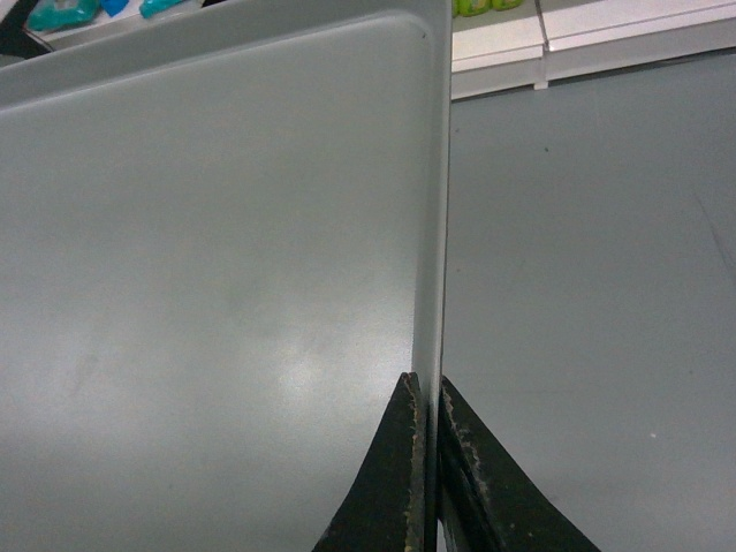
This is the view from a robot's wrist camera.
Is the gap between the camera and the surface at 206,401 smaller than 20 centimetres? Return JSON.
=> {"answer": true}
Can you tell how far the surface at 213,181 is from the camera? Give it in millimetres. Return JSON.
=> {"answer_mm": 160}
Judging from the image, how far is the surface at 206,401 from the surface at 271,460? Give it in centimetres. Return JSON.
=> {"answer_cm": 2.5}
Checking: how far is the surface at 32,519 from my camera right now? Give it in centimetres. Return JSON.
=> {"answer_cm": 12.1}
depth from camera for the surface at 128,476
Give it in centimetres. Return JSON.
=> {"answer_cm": 11.7}
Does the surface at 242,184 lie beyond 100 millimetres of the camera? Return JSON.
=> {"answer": true}
